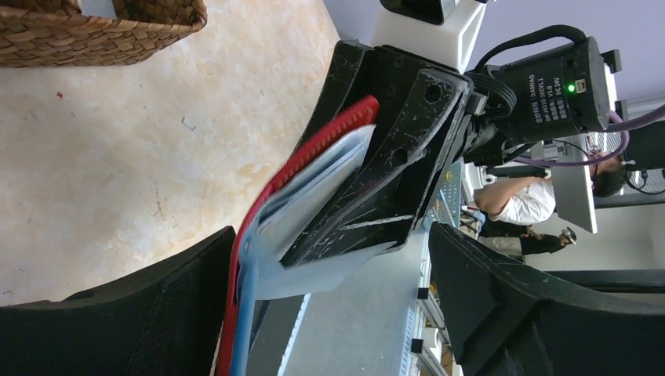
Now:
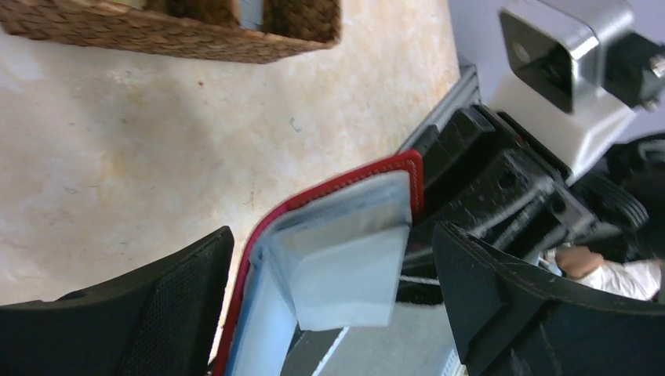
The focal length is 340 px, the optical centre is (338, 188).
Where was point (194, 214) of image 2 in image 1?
[93, 239]
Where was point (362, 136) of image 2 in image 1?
[264, 124]
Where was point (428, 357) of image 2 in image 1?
[389, 321]
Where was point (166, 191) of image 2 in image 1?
[50, 221]
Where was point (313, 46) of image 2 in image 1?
[179, 31]
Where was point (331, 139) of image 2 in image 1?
[231, 131]
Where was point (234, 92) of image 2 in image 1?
[106, 99]
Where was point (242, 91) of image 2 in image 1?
[115, 96]
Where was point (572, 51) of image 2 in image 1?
out of view
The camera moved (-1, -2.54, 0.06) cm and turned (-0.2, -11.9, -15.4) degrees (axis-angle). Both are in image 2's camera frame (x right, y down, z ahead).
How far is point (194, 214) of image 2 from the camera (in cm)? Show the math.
Match in image 1: (93, 239)
Lens distortion: small
Without the rotation = (93, 239) rotated by (0.2, 11.9, 15.4) degrees = (183, 182)
Shift in y = 182 − 214 = -32 px
Pixels from centre = 182 − 188 = -6 px
Depth = (focal length × move down − pixels from centre × move ahead) / shift = (340 × (-2.54) − (-6) × 0.06) / (-32) = (-863.6 − (-0.36)) / (-32) = -863.24 / (-32) = 27.0 cm
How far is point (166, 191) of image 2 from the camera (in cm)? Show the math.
Match in image 1: (50, 221)
Lens distortion: small
Without the rotation = (50, 221) rotated by (0.2, 11.9, 15.4) degrees = (155, 157)
Shift in y = 157 − 191 = -34 px
Pixels from centre = 157 − 188 = -31 px
Depth = (focal length × move down − pixels from centre × move ahead) / shift = (340 × (-2.54) − (-31) × 0.06) / (-34) = (-863.6 − (-1.86)) / (-34) = -861.74 / (-34) = 25.3 cm
